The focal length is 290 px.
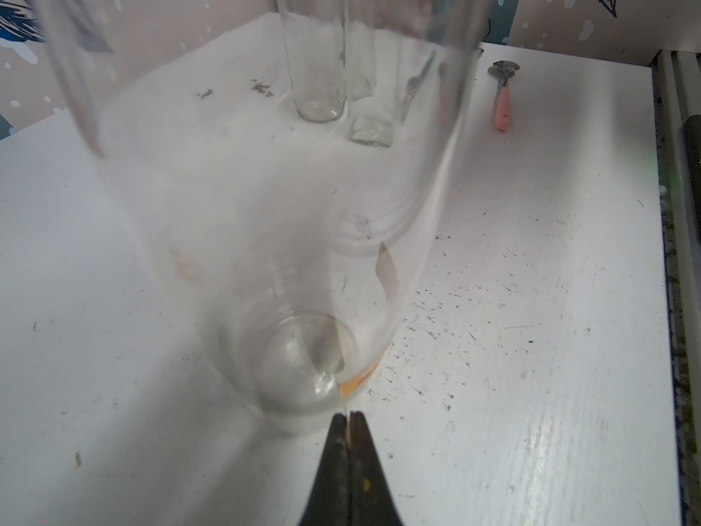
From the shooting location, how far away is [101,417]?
7.14 inches

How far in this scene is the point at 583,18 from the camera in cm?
46.6

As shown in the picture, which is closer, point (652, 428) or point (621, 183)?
point (652, 428)

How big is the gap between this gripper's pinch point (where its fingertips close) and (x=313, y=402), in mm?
94

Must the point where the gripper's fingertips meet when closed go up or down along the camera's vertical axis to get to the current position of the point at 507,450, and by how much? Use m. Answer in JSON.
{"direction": "down", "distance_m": 0.048}

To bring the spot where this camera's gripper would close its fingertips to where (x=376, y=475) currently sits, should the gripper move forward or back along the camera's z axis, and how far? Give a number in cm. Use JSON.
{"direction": "back", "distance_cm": 2.7}

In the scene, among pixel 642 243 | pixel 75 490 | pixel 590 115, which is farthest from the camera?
pixel 590 115

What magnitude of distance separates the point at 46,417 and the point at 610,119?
1.902ft

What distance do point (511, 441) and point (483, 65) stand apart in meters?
0.473

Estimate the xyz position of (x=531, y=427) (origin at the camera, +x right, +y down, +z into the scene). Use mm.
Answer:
(104, 88, 173)

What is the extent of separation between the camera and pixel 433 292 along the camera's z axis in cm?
22.5

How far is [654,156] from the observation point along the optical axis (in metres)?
0.310

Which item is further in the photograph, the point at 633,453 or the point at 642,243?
the point at 642,243

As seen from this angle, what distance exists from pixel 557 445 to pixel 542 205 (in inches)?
7.45

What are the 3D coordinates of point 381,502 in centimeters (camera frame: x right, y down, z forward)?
(0.6, 4.7, 6.3)

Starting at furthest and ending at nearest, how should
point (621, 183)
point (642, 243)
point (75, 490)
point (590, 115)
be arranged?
point (590, 115), point (621, 183), point (642, 243), point (75, 490)

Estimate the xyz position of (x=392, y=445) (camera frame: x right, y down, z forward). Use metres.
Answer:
(0.024, 0.096, 0.169)

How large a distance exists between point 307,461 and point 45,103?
0.591m

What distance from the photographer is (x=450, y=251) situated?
0.810 ft

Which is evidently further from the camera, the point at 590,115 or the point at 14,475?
the point at 590,115

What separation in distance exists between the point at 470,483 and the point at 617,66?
0.562 metres

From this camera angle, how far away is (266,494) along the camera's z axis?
0.157 meters

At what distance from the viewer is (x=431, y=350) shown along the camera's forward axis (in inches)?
7.85

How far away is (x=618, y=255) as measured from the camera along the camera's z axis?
0.789 ft

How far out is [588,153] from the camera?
315 mm

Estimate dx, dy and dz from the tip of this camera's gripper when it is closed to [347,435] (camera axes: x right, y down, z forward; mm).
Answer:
(0, -4, -14)

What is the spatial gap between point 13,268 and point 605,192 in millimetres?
539
